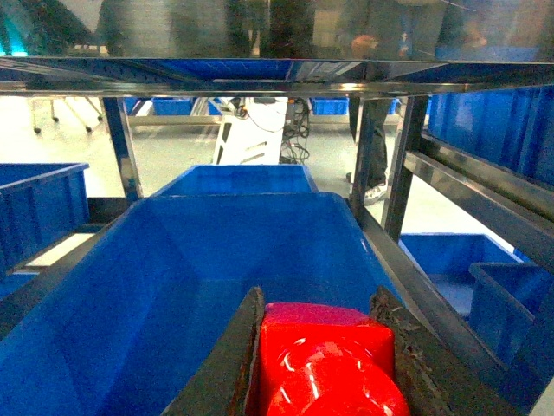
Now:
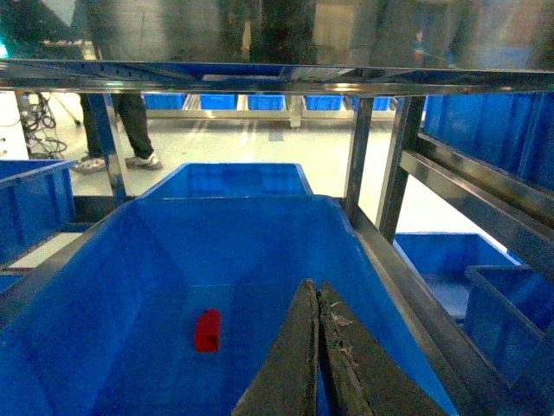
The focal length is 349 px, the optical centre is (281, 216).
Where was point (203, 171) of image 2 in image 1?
[212, 173]
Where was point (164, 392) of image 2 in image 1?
[176, 377]
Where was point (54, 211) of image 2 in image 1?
[70, 211]
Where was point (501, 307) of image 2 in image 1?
[504, 302]
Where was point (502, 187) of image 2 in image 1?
[504, 184]
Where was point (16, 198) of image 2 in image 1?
[35, 198]
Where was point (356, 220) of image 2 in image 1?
[362, 220]
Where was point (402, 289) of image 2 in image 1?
[406, 285]
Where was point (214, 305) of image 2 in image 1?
[223, 298]
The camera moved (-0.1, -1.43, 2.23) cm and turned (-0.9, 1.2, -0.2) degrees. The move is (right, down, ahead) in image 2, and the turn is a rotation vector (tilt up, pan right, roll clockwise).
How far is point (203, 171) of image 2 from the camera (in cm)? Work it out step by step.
In image 1: (212, 173)
Lens distortion: small
Without the rotation = (212, 173) rotated by (0.9, -1.2, 0.2) degrees = (204, 167)
Parallax in y = 167 - 171 = -4 px, too small to triangulate
Depth: about 97.9 cm
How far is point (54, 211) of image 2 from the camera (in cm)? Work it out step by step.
In image 1: (70, 211)
Lens distortion: small
Without the rotation = (70, 211) rotated by (0.9, -1.2, 0.2) degrees = (60, 205)
Parallax in x = 60 - 54 = 6 px, too small to triangulate
Depth: about 92.2 cm
